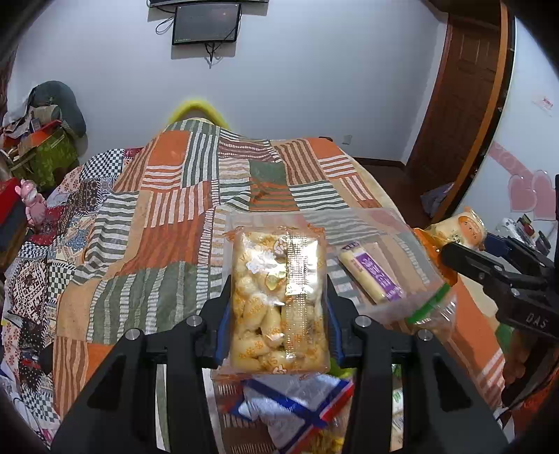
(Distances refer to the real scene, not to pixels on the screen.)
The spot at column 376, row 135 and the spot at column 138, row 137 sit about 205.0 cm from each other.
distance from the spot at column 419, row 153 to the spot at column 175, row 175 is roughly 225.7 cm
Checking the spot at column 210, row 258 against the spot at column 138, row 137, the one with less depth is the spot at column 210, row 258.
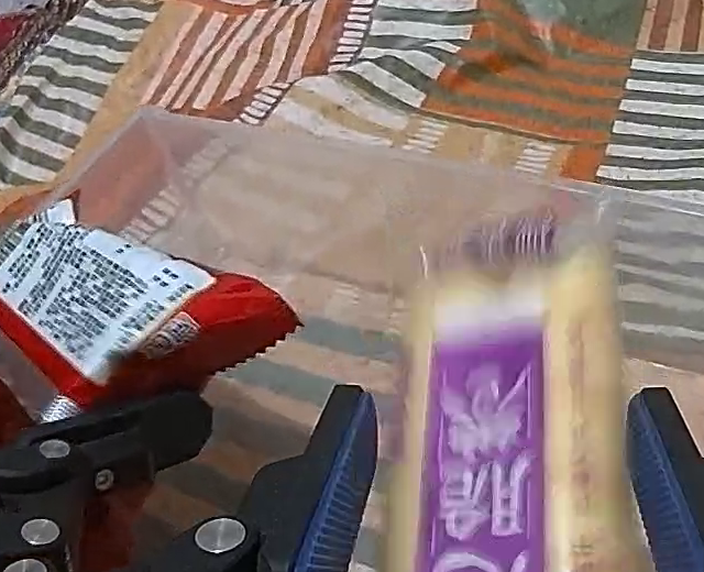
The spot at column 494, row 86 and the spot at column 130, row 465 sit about 35.1 cm from each other.
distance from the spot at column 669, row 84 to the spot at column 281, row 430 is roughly 32.7 cm
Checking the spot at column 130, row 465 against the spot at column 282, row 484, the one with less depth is the spot at column 282, row 484.
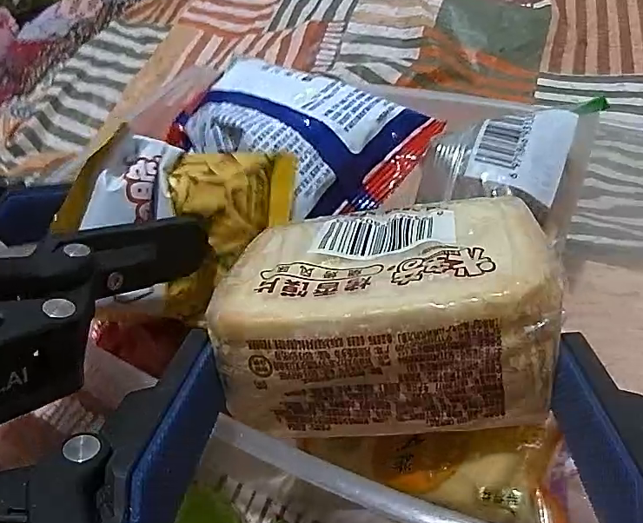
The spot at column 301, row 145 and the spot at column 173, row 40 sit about 44.5 cm from each other.
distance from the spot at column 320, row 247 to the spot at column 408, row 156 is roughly 8.3 cm
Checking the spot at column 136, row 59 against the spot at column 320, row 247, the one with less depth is the spot at column 320, row 247.
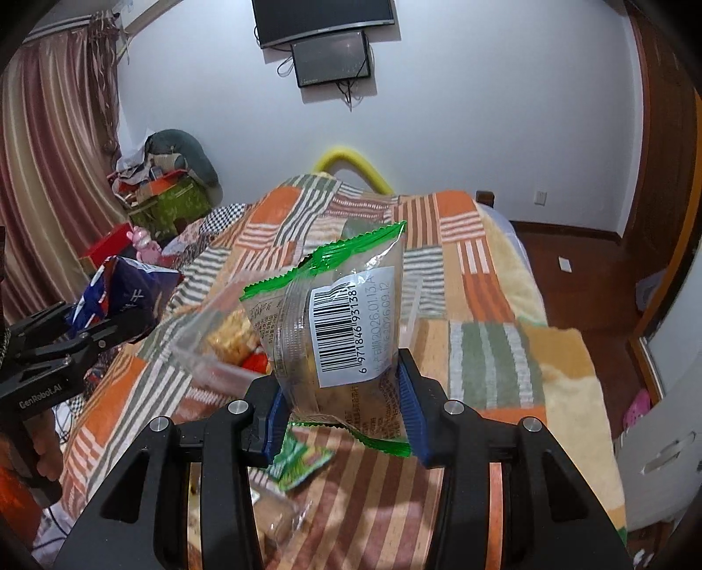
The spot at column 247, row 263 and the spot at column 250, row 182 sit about 123.0 cm from each other.
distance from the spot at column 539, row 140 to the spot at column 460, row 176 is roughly 59.5 cm
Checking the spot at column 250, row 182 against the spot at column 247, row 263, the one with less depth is the spot at column 247, row 263.
